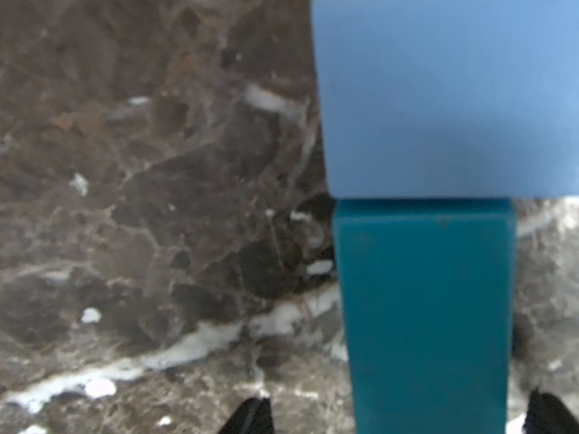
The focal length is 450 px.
the depth at point (144,304), in cm? Leave out the unit.
11
the depth at point (241,424), in cm? Leave out the unit.
9
the depth at point (125,276), in cm? Leave out the unit.
11
the depth at point (32,27), in cm? Leave out the unit.
9
the depth at point (136,308), in cm? Leave out the unit.
11
the depth at point (378,275), in cm? Leave out the unit.
7
